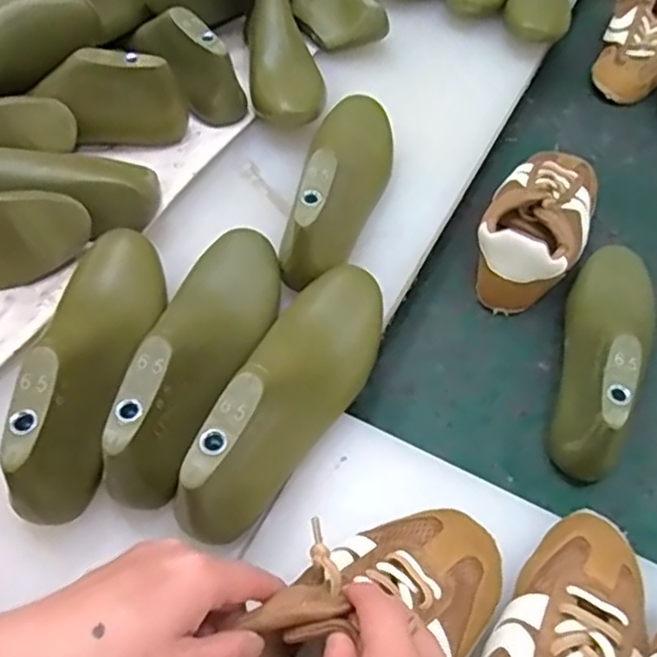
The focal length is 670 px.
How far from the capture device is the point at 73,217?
548mm

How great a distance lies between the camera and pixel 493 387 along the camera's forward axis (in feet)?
1.91

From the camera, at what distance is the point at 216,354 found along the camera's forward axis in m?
0.48

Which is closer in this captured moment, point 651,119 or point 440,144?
point 440,144

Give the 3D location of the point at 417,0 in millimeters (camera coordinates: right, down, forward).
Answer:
(112, -414, 848)

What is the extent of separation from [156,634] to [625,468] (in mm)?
409

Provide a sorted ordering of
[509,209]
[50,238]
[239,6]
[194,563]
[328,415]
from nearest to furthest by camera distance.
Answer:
[194,563] → [328,415] → [50,238] → [509,209] → [239,6]

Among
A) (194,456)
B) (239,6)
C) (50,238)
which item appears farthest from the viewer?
(239,6)

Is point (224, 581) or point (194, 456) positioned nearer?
point (224, 581)

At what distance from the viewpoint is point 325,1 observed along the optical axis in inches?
30.14

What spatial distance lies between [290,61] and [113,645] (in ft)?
2.00

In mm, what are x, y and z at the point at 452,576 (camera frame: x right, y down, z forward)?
(71, 143, 389)

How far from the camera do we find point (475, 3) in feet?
2.68

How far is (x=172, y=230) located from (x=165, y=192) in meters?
0.05

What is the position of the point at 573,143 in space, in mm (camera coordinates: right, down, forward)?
(282, -213, 775)

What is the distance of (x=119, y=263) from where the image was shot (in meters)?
0.54

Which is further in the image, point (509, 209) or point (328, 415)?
point (509, 209)

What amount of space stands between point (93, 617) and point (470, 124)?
24.09 inches

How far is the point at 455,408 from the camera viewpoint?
56.9 cm

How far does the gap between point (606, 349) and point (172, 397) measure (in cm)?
32.3

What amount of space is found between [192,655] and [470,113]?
0.62m

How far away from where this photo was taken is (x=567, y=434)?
51.9cm

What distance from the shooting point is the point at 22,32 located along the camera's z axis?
59.4cm
